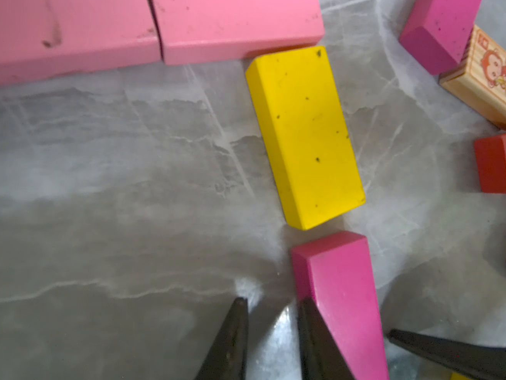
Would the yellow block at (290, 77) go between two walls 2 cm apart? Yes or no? no
